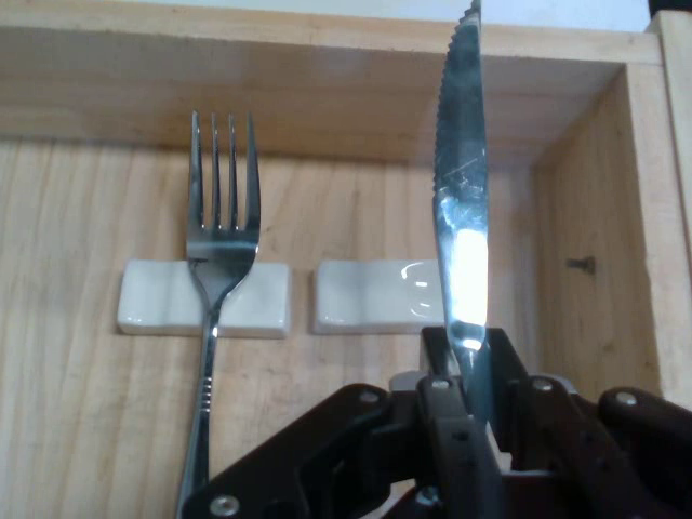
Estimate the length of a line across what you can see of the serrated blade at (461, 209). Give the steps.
Actual span ~ 1.4 cm
Edges: (434, 210), (486, 209)
Span in pixels = sqrt((486 - 434)**2 + (210 - 209)**2) = 52 px
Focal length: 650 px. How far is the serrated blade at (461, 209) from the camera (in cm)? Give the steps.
Distance from the camera = focal length * actual span / span in pixels = 650 * 1.4 / 52 = 17.5 cm
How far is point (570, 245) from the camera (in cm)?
30.1
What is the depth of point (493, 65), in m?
0.263
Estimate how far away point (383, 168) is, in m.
0.338
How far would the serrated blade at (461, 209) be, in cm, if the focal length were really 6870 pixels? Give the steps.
Distance from the camera = focal length * actual span / span in pixels = 6870 * 1.4 / 52 = 185.0 cm
